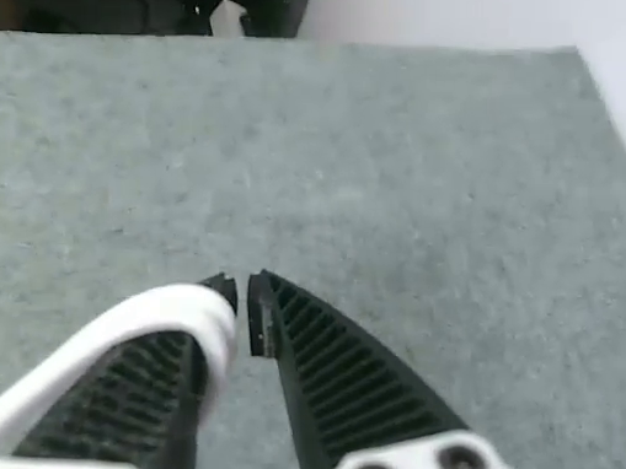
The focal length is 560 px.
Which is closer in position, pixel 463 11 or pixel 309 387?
pixel 309 387

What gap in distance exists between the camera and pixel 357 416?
0.09m

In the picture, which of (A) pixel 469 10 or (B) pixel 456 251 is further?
(A) pixel 469 10

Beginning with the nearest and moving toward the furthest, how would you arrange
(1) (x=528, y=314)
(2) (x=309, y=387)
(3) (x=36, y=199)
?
(2) (x=309, y=387), (3) (x=36, y=199), (1) (x=528, y=314)

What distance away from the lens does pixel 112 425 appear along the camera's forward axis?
8.8 cm

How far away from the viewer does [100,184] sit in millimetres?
301

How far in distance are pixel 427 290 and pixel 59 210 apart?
215mm

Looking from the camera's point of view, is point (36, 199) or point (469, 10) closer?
point (36, 199)

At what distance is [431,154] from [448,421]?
0.33 m

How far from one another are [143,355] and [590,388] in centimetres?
31.6

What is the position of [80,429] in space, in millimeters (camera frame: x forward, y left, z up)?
(86, 36, -30)

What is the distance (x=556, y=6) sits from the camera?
20.21 inches

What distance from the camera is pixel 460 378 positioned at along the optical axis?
1.065 ft

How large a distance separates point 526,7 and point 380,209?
31.2cm

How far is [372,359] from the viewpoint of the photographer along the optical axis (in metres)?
0.10

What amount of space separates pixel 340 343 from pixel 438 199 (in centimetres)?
28.7

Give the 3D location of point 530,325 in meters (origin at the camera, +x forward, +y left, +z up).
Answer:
(0.354, -0.134, -0.056)

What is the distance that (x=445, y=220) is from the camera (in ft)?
1.23

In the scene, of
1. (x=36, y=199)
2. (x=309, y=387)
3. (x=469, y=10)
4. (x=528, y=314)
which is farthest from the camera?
(x=469, y=10)

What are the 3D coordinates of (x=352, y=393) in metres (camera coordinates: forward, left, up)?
(0.097, -0.007, -0.027)

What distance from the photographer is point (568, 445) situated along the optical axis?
32.3cm

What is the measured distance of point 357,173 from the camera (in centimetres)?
37.4

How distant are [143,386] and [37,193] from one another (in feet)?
0.76
